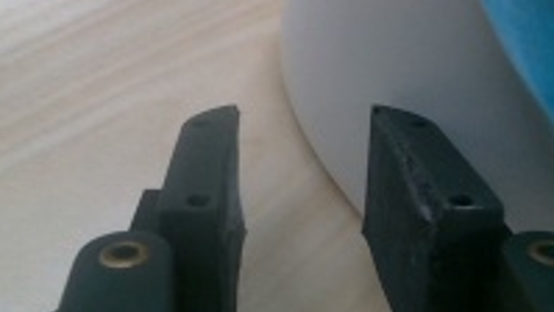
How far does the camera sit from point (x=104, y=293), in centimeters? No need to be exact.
7
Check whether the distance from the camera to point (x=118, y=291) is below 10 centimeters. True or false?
True.
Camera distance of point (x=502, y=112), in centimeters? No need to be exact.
9
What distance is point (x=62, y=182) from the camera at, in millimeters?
139
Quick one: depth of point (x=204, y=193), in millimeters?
81
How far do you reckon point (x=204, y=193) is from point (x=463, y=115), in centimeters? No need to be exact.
4
